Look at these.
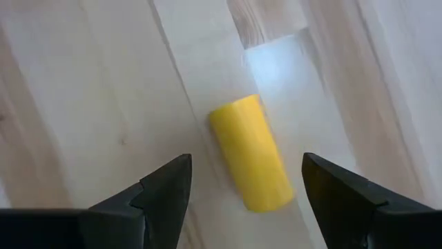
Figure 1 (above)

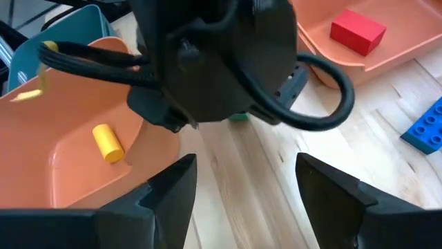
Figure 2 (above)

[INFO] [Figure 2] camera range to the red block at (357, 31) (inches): 12
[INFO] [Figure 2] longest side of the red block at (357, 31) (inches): 3
